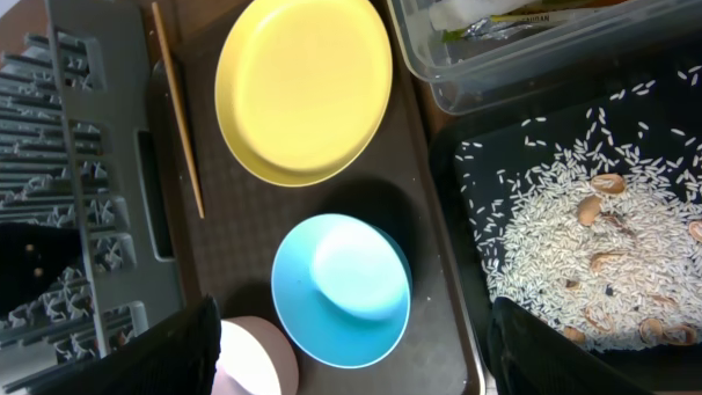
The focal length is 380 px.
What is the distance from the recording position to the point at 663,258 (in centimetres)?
23.8

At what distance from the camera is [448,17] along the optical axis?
25.4cm

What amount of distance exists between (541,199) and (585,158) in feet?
0.130

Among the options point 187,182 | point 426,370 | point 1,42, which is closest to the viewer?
point 426,370

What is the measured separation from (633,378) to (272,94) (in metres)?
0.353

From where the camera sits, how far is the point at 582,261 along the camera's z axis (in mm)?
258

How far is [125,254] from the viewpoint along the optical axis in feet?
1.243

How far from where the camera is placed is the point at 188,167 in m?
0.418

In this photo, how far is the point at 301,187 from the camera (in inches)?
13.98

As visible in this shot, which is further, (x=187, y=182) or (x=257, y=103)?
(x=187, y=182)

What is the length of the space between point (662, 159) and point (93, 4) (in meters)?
0.540

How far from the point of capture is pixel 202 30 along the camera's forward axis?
0.402m

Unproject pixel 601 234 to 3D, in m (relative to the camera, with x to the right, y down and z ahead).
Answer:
(0.169, 0.025, 0.252)

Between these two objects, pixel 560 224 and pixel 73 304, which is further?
pixel 73 304

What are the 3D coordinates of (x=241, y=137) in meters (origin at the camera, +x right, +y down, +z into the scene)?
(-0.110, -0.060, 0.375)

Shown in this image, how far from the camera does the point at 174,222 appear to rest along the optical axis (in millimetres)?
421

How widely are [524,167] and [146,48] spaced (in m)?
0.440

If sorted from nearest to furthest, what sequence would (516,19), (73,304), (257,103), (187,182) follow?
1. (516,19)
2. (257,103)
3. (187,182)
4. (73,304)

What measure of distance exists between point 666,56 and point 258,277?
367 millimetres

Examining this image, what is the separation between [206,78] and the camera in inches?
15.80

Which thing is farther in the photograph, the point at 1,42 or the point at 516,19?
the point at 1,42

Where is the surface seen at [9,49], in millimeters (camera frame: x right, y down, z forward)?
(-535, -233, 580)

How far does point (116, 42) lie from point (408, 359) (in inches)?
17.73
